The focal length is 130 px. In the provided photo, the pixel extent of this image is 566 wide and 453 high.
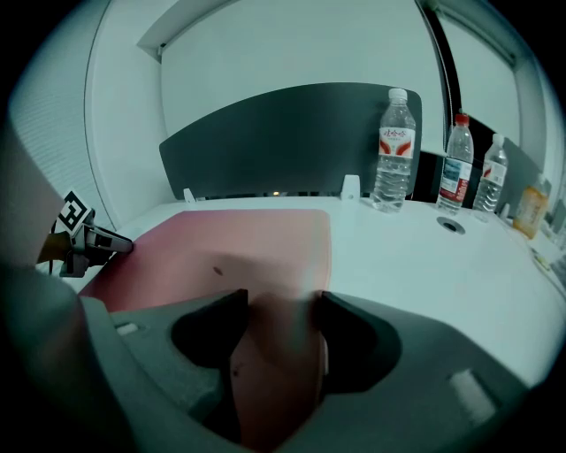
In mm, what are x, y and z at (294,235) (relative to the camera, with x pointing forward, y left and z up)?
(191, -15, -16)

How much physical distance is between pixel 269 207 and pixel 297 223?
0.101m

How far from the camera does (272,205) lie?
0.307 meters

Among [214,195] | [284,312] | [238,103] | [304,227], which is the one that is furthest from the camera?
[214,195]

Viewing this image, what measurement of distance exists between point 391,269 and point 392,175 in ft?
0.561

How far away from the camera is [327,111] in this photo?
0.692 feet

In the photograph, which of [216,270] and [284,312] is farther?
[216,270]

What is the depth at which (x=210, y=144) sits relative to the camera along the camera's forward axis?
311mm

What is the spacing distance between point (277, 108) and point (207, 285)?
334 mm

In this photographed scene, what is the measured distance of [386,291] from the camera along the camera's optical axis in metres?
0.101

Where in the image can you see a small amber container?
(531, 208)

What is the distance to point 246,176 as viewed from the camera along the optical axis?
34.1 cm

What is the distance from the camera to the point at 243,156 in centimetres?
31.0

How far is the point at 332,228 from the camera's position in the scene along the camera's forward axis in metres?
0.202

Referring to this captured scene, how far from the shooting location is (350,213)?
0.238 m

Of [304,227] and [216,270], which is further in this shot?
[304,227]

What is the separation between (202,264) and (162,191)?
0.785 m

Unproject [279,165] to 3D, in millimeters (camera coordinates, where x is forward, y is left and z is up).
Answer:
(303, 10, 141)
